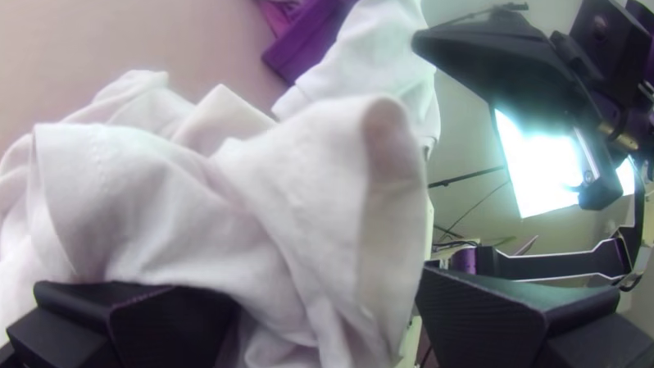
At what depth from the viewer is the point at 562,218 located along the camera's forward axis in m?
1.42

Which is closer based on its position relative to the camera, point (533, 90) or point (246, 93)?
point (533, 90)

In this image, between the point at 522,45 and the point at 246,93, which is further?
the point at 246,93

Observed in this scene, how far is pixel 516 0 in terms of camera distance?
94.2cm

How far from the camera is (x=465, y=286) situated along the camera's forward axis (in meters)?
0.07

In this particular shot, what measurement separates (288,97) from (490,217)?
191.4cm

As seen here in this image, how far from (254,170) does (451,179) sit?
1.62 meters

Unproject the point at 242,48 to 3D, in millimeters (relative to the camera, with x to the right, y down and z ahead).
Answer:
(-76, -123, 226)

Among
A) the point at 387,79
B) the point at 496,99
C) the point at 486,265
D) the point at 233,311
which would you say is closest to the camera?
the point at 233,311

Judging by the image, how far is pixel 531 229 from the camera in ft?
5.22

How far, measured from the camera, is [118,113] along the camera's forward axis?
0.335ft

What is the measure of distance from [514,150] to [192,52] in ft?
3.71

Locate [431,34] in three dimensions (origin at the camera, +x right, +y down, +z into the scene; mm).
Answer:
(49, -72, 114)

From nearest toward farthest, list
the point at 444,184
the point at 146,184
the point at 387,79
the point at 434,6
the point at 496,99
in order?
the point at 146,184, the point at 496,99, the point at 387,79, the point at 434,6, the point at 444,184

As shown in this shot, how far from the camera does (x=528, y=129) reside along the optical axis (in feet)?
0.41

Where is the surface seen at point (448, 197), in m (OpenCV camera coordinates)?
(0.791, 0.078, 1.720)

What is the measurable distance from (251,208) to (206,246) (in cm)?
1.6

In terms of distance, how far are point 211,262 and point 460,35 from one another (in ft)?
0.45

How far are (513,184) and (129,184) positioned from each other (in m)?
1.17

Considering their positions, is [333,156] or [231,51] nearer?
[333,156]

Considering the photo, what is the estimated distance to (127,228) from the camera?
0.206ft

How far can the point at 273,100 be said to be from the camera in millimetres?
246

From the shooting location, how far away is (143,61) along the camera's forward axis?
144 mm
